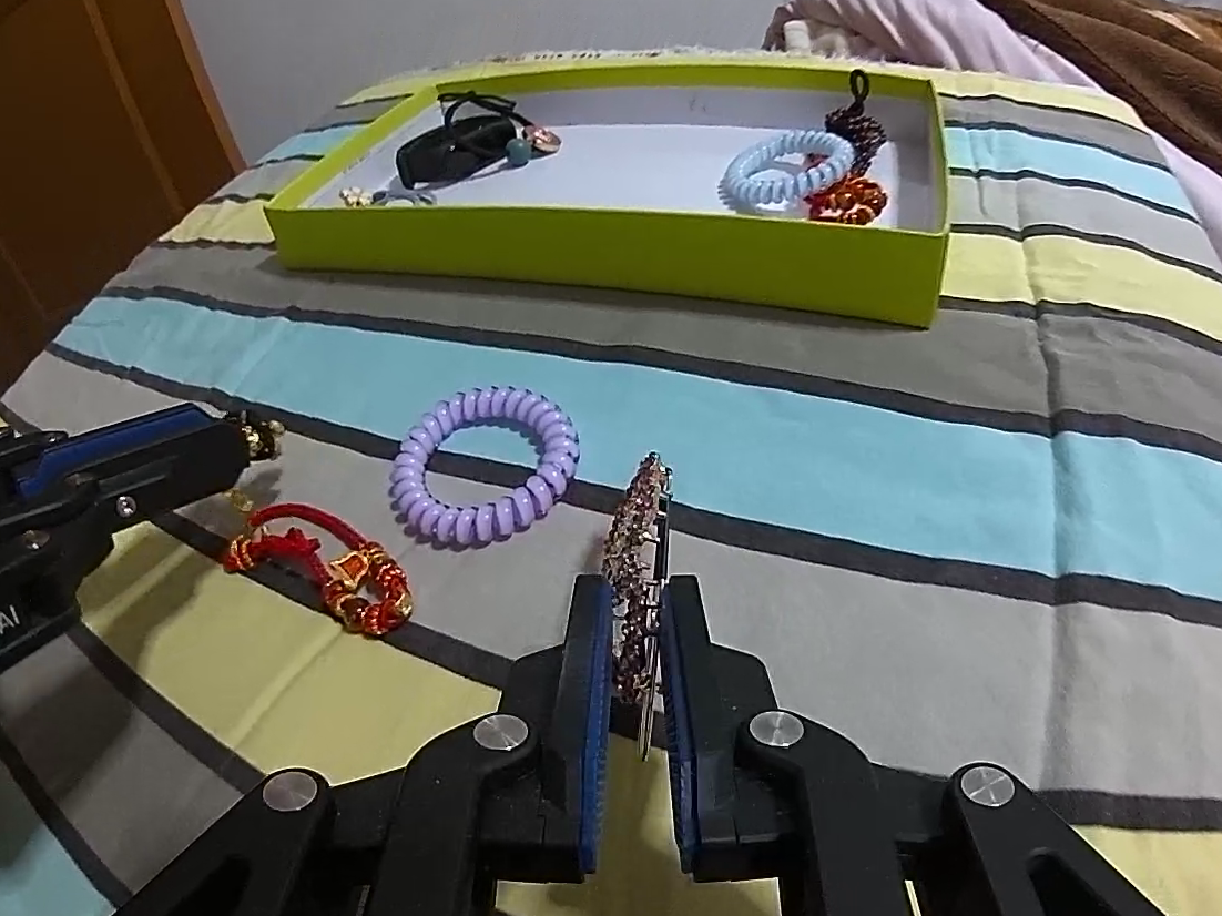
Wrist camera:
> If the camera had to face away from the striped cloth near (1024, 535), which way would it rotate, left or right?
left
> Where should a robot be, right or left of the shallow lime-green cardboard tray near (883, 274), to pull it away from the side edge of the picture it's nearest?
left
